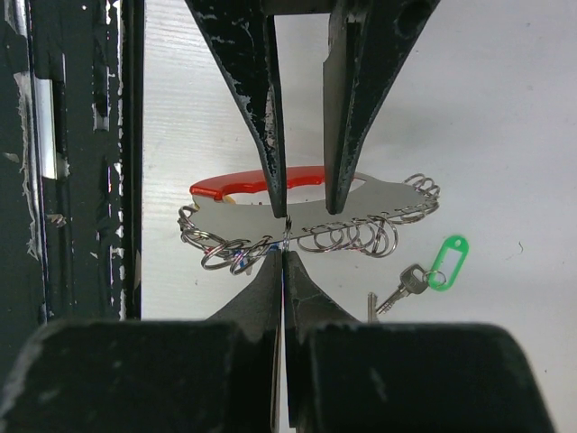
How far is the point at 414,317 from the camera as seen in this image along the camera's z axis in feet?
0.972

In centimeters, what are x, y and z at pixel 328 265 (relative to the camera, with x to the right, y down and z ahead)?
(3.2, 3.8, 28.2)

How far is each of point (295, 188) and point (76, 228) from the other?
16.9 centimetres

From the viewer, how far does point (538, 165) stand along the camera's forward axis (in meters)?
0.270

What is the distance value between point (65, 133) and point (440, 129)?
0.273 meters

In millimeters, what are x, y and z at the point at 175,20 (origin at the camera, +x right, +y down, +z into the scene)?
(-77, -134, 237)

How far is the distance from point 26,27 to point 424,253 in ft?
1.068

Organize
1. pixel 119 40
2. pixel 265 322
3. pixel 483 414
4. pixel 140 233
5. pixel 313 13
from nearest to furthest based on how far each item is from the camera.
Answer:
1. pixel 483 414
2. pixel 265 322
3. pixel 313 13
4. pixel 119 40
5. pixel 140 233

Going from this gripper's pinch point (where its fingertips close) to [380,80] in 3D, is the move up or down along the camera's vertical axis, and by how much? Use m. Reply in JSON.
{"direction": "up", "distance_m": 0.055}

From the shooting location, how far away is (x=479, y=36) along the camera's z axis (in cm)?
24.6

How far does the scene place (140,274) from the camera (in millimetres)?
280

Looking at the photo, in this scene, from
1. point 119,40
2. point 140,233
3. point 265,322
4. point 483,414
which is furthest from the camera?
point 140,233

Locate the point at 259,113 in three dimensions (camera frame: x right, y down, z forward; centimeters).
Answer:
(-0.9, -3.0, 10.3)

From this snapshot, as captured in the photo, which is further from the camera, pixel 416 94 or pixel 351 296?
pixel 351 296

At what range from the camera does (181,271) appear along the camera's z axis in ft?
0.916

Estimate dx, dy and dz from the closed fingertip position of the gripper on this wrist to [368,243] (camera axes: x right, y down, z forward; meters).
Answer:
(0.064, 0.003, 0.126)

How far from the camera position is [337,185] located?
12.8cm

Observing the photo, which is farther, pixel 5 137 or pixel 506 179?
pixel 506 179

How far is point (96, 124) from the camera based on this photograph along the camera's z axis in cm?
24.8

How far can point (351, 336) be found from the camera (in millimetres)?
33

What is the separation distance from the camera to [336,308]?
0.285 feet

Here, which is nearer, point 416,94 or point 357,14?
point 357,14

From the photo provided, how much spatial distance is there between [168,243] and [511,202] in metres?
0.272

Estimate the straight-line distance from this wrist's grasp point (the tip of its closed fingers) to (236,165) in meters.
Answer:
0.130

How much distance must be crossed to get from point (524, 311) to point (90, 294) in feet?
1.186

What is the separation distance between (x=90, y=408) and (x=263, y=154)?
0.094 m

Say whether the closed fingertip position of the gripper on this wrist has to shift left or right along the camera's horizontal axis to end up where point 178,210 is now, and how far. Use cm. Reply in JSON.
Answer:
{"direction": "left", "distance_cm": 8.2}
